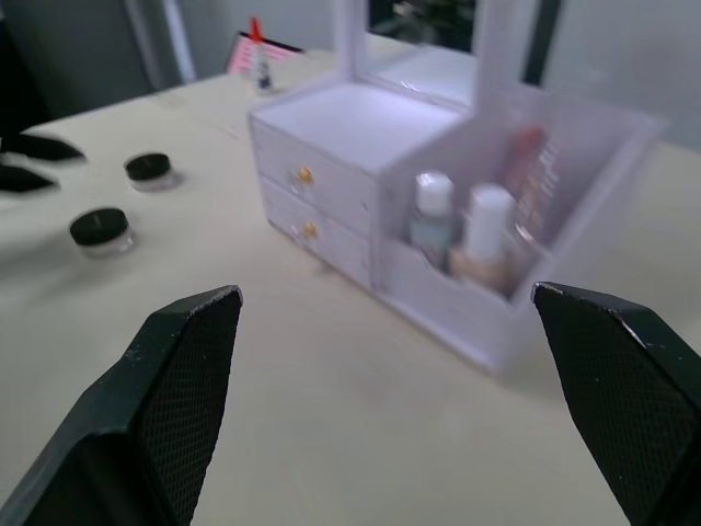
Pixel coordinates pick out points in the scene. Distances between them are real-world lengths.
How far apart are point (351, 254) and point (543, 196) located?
153mm

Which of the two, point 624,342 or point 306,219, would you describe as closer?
point 624,342

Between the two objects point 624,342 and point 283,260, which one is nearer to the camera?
point 624,342

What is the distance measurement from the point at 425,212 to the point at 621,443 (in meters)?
0.24

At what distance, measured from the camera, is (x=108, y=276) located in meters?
0.40

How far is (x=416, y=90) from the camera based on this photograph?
1.341ft

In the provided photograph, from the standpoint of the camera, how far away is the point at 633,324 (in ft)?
0.23

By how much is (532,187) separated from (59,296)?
1.340ft

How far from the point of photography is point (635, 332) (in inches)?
2.70

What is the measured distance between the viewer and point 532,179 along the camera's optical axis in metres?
0.33

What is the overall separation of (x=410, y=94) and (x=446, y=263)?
182mm

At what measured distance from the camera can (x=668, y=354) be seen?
6.4cm

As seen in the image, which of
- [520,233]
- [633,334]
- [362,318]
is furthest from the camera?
[362,318]

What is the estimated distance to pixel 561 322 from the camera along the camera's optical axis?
0.09 m

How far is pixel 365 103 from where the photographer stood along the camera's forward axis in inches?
15.74

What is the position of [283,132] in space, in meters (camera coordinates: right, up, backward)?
(-0.055, 0.100, -0.353)

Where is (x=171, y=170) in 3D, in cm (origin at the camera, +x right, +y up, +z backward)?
(-22.3, 10.5, -53.8)

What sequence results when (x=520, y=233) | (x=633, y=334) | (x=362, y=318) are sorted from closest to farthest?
(x=633, y=334)
(x=520, y=233)
(x=362, y=318)

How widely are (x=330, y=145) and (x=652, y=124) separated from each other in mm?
242

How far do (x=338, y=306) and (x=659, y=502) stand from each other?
30.7cm

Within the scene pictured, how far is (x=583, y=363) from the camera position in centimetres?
8.2

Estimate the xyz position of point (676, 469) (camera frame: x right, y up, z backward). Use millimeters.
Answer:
(45, -30, -60)
